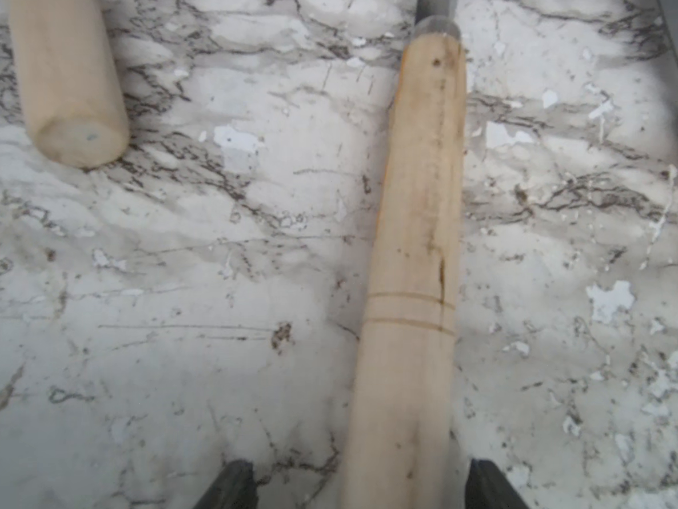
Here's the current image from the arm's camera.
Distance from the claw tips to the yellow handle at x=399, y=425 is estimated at 0.8 inches.
